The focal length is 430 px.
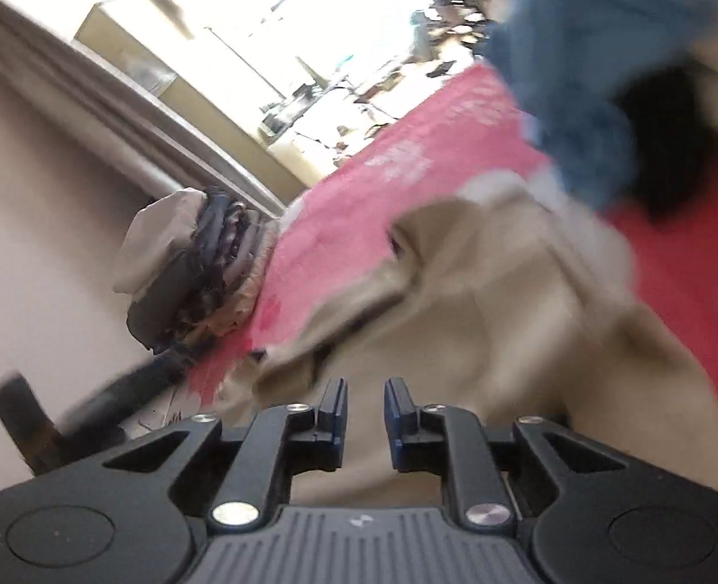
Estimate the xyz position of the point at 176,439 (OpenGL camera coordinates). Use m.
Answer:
(-0.038, -0.030, -0.080)

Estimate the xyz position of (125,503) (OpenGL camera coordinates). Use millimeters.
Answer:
(-37, -33, -54)

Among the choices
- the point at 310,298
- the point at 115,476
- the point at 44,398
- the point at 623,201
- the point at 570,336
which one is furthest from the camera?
the point at 44,398

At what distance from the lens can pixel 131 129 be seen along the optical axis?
5.055 feet

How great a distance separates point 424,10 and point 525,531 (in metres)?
2.295

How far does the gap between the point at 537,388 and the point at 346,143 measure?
2689 mm

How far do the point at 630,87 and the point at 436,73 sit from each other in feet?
7.095

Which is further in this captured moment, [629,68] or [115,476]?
[629,68]

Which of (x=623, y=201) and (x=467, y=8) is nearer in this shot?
(x=623, y=201)

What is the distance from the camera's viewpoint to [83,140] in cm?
146.5

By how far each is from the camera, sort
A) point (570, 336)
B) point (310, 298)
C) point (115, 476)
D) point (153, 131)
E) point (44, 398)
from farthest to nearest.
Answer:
1. point (153, 131)
2. point (44, 398)
3. point (310, 298)
4. point (570, 336)
5. point (115, 476)

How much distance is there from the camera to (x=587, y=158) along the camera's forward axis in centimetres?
27.4

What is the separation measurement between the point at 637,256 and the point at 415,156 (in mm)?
383

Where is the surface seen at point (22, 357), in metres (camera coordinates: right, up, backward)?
(-1.108, -0.209, -1.093)

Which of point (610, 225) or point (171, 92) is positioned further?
point (171, 92)

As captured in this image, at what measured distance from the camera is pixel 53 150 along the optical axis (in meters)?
1.507

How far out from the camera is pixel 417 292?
13.32 inches

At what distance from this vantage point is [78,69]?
4.488 ft

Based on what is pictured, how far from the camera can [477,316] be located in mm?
264

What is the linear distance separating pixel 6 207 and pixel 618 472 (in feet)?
6.123

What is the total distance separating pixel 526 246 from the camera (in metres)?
0.263

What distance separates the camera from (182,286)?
25.85 inches

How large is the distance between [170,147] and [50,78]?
68.5cm
